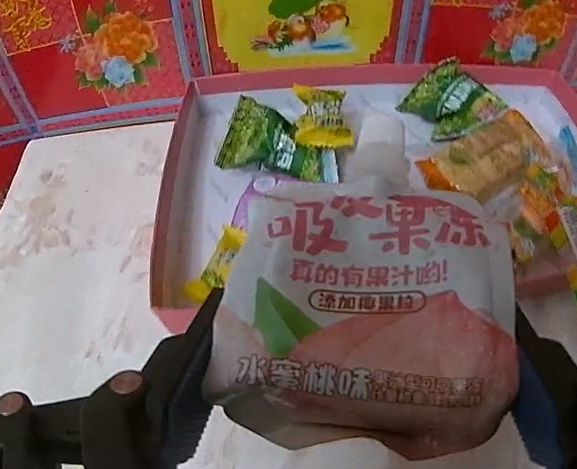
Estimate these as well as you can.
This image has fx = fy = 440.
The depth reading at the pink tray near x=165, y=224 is 22.2 centimeters.
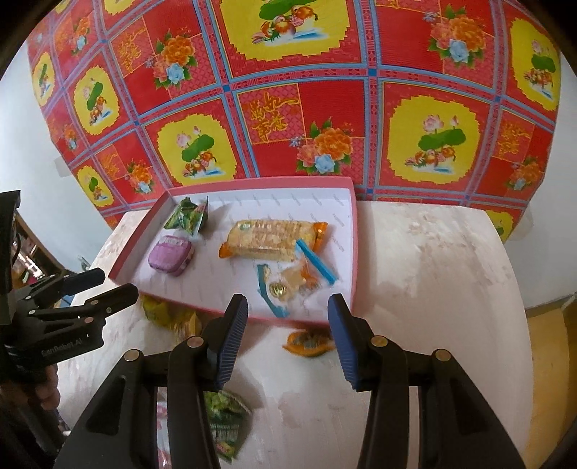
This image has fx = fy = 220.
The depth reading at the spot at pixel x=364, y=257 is 21.1 centimeters.
